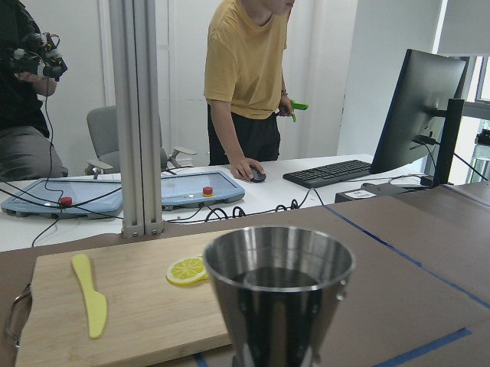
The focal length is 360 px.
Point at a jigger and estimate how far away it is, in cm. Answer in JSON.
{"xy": [279, 278], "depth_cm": 14.3}
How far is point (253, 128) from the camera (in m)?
1.706
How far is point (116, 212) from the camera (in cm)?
92.9
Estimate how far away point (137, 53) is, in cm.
52.1
